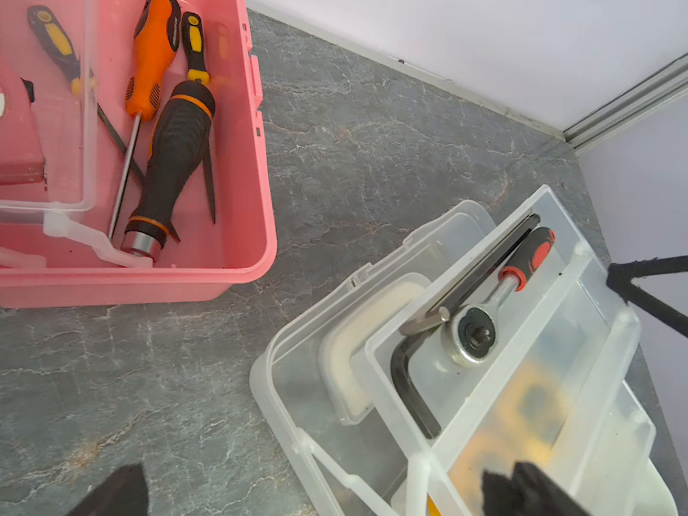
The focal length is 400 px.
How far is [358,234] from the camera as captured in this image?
1.235ft

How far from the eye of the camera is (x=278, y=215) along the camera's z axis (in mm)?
333

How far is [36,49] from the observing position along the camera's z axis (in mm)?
262

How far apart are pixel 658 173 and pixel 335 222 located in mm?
568

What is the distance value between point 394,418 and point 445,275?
8.1 centimetres

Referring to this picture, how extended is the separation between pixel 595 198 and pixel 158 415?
733 millimetres

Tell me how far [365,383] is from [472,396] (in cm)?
5.8

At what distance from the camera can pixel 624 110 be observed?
2.241 ft

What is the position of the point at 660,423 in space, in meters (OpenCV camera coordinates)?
(0.422, 0.208, 0.571)

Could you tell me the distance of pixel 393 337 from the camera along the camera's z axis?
20.5cm

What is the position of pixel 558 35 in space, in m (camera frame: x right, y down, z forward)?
(0.278, -0.271, 0.550)

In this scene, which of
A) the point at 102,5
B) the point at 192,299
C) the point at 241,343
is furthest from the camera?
the point at 102,5

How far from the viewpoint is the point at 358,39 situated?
485mm

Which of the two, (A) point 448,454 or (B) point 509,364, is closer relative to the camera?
(A) point 448,454

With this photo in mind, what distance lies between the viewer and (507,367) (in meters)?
0.229

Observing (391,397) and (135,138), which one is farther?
(135,138)

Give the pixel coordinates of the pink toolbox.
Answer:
(172, 285)

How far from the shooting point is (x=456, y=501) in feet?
0.593
